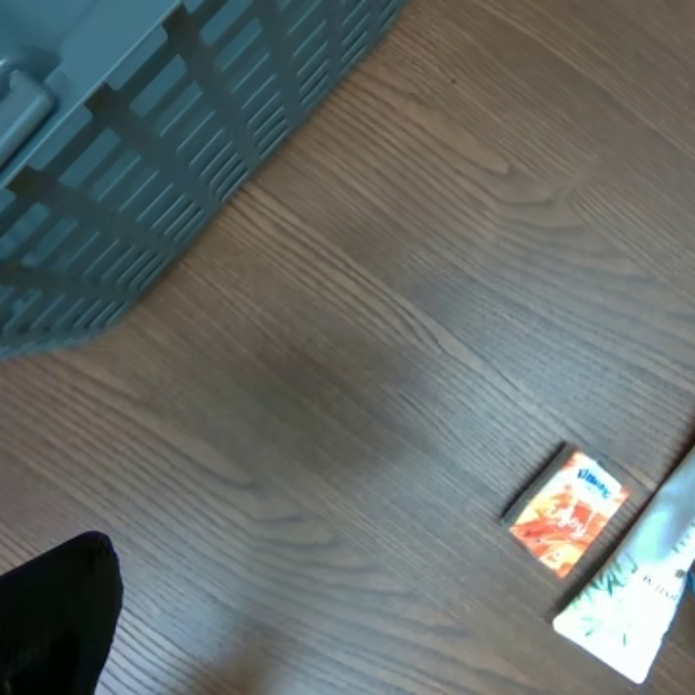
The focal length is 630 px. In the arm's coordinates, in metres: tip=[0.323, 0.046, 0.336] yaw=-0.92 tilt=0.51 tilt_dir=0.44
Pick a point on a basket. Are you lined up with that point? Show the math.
Basket: pixel (24, 186)
Going straight down, the gripper lands at: (381, 416)
Error right in the image ≈ -0.126 m
Error up in the image ≈ 0.091 m
Image right, in the arm's axes = (cos(yaw), sin(yaw)) = (cos(-0.92), sin(-0.92)) = (0.606, -0.796)
Image up, in the arm's axes = (-sin(yaw), cos(yaw)) = (0.796, 0.606)
Move = error right × image right + error up × image up = -0.126 × (0.606, -0.796) + 0.091 × (0.796, 0.606) = (-0.004, 0.155) m
Goal = tip + move = (0.323, 0.046) + (-0.004, 0.155) = (0.319, 0.201) m
Distance to move = √((-0.004)² + 0.155²) = 0.155 m
Lined up (within 0.02 m)? 0.155 ≥ 0.02, so no
